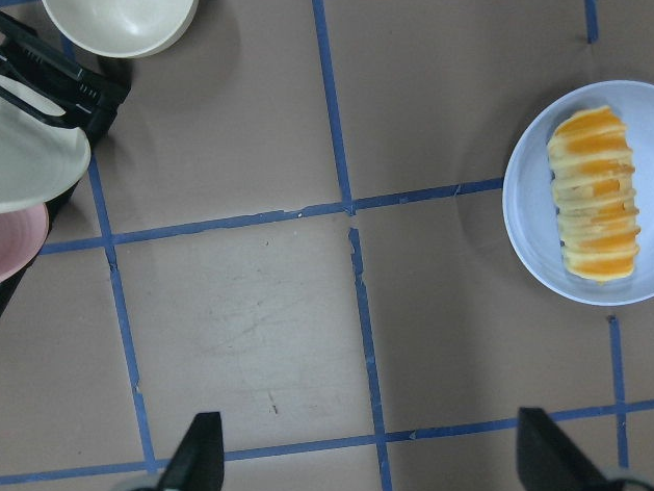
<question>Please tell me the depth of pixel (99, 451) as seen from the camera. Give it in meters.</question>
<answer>0.518 meters</answer>
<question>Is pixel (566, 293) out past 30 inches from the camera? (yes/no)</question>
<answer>no</answer>
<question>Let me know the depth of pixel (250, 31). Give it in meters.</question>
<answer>0.457 meters</answer>
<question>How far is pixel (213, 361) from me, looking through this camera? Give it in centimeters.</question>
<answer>49.9 centimeters</answer>
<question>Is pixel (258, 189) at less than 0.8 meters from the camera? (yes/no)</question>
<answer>yes</answer>
